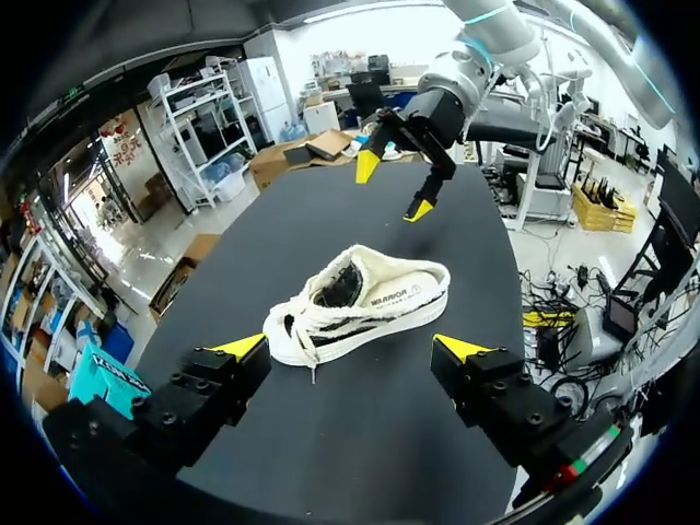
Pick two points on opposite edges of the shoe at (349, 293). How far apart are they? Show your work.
Physical span ≈ 11.7 cm
Edge pixels: (332, 260), (374, 340)
Span in pixels = √((374 - 332)² + (340 - 260)²) = 90 px
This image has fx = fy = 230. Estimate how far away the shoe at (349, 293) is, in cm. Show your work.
Distance from the camera = focal length · physical span / span in pixels = 230 · 11.7 / 90 = 29.9 cm
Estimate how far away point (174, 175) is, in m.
2.380
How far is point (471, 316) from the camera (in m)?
0.284
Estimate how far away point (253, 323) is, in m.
0.346
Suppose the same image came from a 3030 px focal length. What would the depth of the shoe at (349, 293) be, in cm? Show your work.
Distance from the camera = focal length · physical span / span in pixels = 3030 · 11.7 / 90 = 393.9 cm
